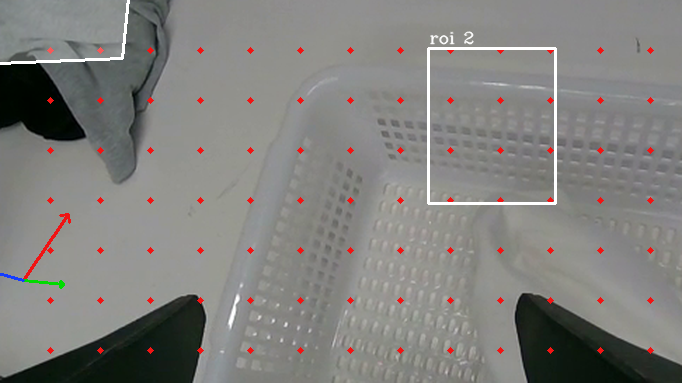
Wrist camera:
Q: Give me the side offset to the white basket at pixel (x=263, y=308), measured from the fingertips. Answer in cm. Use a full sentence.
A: The lateral shift required before the jaws line up with the white basket at pixel (x=263, y=308) is 6.5 cm to the left.
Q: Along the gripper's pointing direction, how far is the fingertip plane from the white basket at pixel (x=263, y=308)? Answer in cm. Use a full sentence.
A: Depth-wise, along the approach, the white basket at pixel (x=263, y=308) lies in front of the fingers by 11.7 cm.
